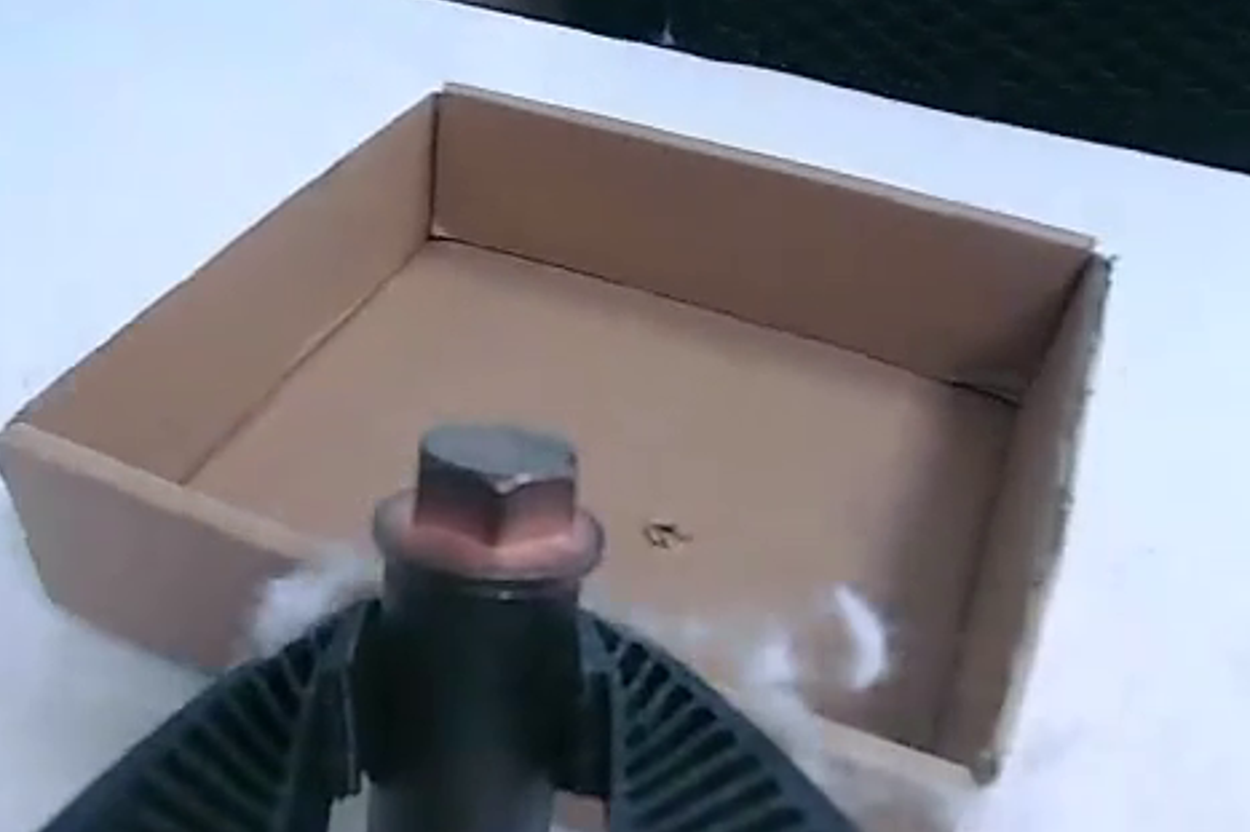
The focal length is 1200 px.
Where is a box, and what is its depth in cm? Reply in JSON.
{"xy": [764, 260], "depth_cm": 27.5}
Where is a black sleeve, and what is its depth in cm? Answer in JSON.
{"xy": [461, 734], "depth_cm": 11.8}
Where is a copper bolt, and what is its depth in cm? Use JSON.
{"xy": [488, 512], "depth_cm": 11.2}
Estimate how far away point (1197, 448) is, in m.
0.264
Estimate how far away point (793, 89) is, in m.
0.398
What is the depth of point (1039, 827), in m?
0.193
